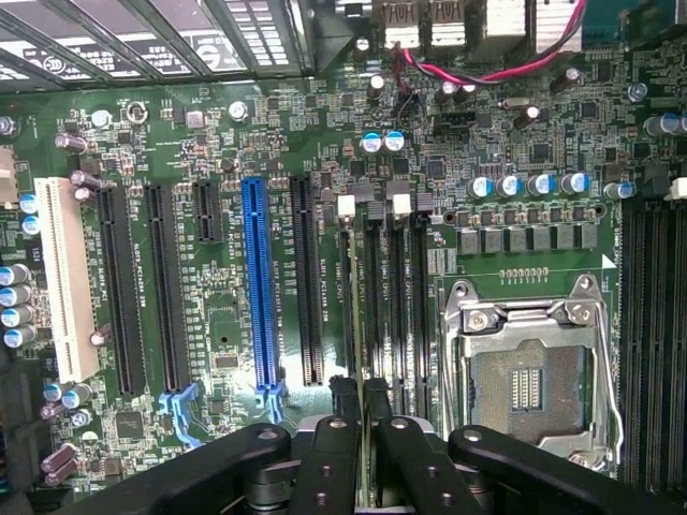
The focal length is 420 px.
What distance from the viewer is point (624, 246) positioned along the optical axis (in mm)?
186

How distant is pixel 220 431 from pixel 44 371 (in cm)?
8.3

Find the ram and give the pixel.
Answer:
[366,457]

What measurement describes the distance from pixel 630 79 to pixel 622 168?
38mm

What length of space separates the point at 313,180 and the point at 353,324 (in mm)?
65

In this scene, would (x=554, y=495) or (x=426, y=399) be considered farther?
(x=426, y=399)

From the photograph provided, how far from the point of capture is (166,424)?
19.5 centimetres

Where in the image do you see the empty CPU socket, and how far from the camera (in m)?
(531, 377), 0.191 m

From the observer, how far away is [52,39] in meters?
0.14

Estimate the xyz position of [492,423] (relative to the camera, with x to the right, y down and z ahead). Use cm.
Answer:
(6.9, 7.4, 19.3)

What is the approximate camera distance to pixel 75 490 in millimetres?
198

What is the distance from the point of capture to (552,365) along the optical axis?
0.19 meters

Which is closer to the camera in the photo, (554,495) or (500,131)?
(554,495)

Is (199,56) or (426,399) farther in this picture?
(426,399)

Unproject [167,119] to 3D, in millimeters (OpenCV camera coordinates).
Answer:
(-75, -61, 181)

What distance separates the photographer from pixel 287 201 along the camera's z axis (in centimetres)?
18.5

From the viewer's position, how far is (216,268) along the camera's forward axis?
18.7 centimetres

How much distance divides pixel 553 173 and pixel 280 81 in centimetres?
12.5

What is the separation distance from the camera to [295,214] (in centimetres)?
17.7
